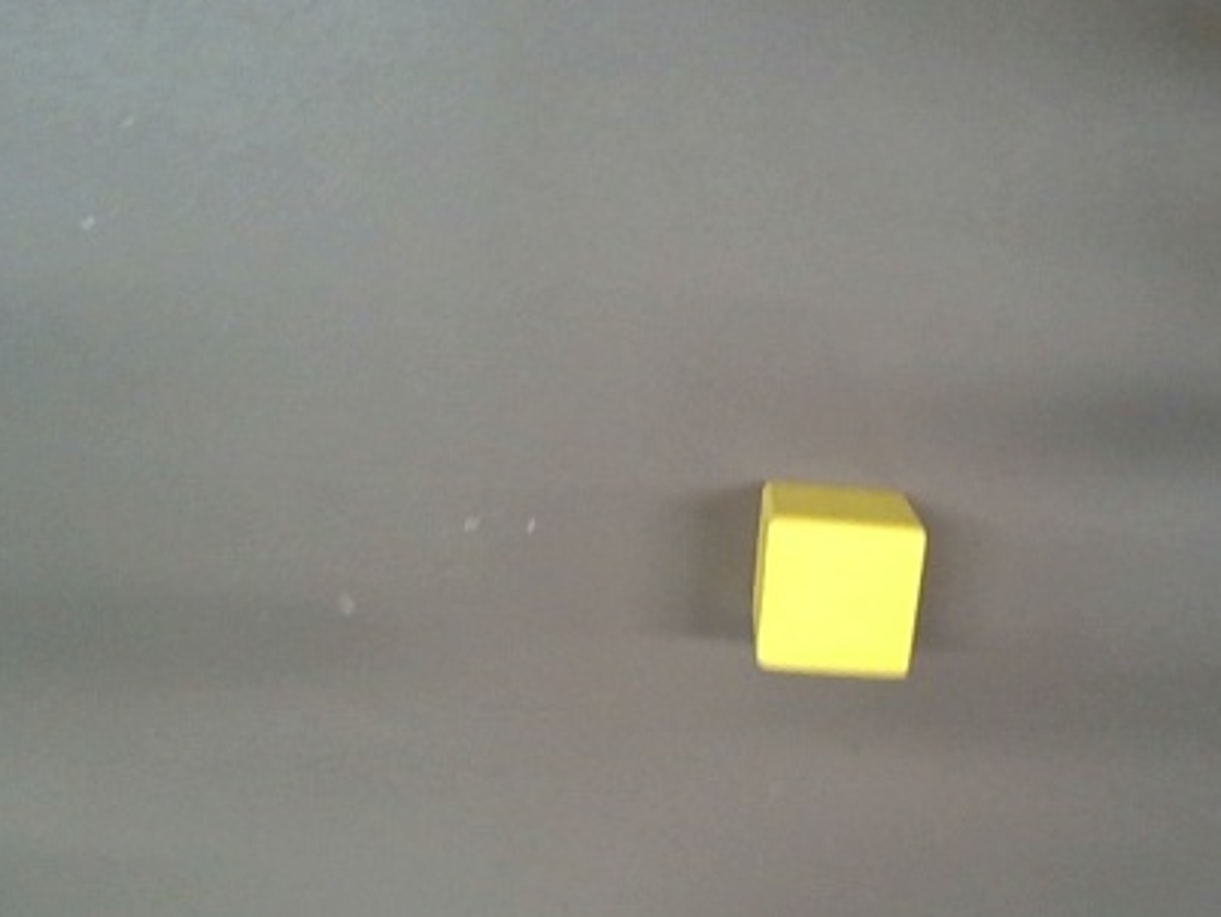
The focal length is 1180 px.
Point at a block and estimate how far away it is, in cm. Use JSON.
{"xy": [839, 551], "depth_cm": 37.1}
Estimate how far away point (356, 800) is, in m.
0.45
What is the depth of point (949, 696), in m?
0.45
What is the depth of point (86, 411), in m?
0.39
